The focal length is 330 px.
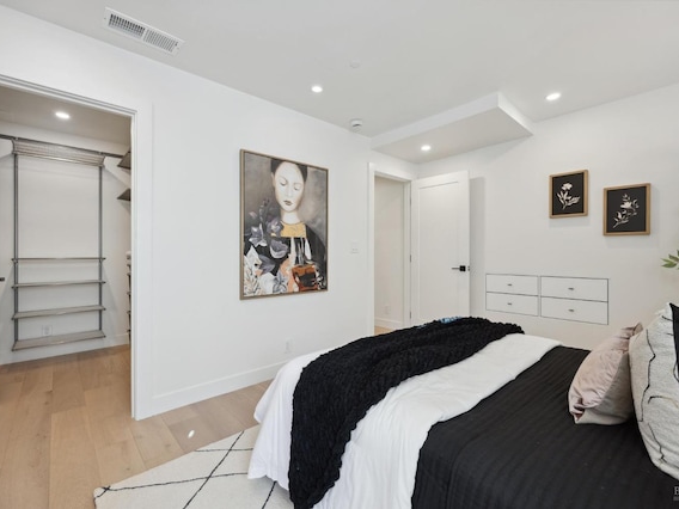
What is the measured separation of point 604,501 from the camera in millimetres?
779

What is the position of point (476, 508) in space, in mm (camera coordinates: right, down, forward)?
(362, 673, 868)

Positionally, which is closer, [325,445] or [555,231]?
[325,445]

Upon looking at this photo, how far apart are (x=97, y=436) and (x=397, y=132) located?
372 centimetres

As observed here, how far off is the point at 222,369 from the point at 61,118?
3074 millimetres

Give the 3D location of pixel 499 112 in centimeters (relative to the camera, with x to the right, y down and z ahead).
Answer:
(144, -128, 296)

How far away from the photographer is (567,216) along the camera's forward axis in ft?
10.8

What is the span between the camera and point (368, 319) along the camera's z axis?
12.8 ft

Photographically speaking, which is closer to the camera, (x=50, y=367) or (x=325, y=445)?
(x=325, y=445)

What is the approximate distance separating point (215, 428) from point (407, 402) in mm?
1605

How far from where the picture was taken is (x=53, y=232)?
11.9 feet

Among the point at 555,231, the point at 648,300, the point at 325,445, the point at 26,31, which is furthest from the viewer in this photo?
the point at 555,231

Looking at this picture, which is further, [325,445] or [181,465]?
[181,465]

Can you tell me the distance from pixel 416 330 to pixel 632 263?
2368mm

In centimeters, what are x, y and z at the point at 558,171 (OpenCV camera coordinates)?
(225, -85, 338)

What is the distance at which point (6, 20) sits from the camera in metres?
1.83

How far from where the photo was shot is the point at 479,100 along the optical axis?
2.97 m

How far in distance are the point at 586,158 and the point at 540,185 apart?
44 cm

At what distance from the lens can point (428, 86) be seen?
2.78m

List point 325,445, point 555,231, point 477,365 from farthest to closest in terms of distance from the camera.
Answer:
1. point 555,231
2. point 477,365
3. point 325,445

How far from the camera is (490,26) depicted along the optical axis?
206 cm

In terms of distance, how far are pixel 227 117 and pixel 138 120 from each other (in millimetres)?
701

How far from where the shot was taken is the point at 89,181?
383 centimetres
